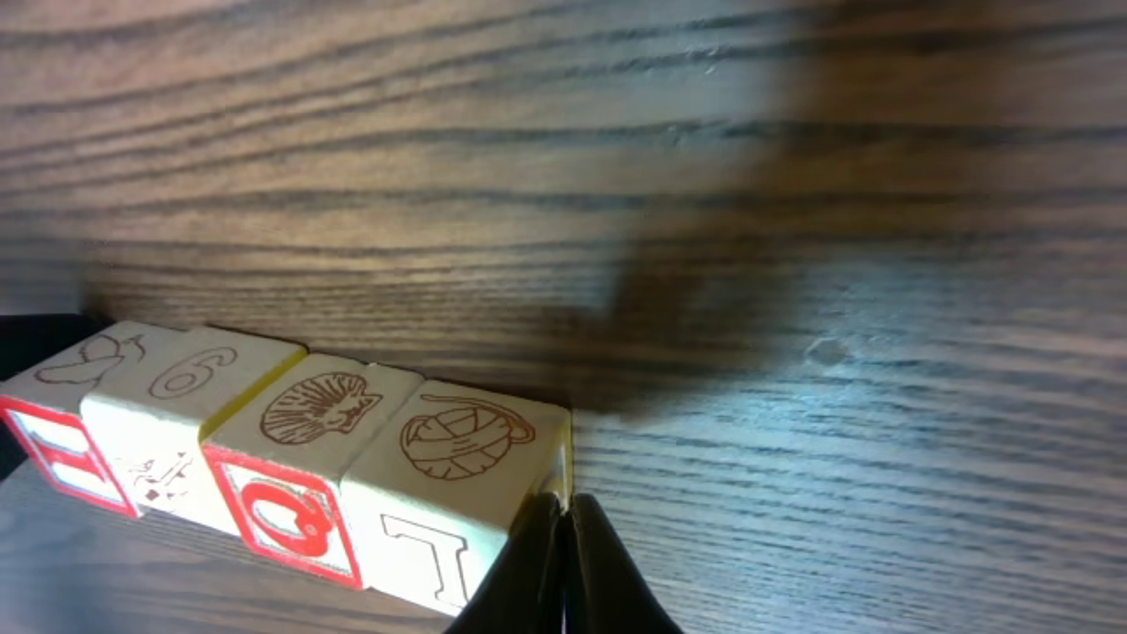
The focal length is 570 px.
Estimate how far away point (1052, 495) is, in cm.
8.4
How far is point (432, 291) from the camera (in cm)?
10.4
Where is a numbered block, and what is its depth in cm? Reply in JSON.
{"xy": [41, 395], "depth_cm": 11.8}
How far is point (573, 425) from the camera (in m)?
0.109
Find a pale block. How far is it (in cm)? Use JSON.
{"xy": [279, 451], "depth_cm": 10.0}
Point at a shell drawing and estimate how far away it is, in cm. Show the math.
Location: (323, 405)
Endpoints: (261, 420), (378, 394)
Apparent span = sqrt((378 - 261)**2 + (420 - 394)**2) = 120 px
True span ~ 2.2 cm
Distance from the camera = focal length * true span / apparent span = 570 * 2.2 / 120 = 10.4 cm
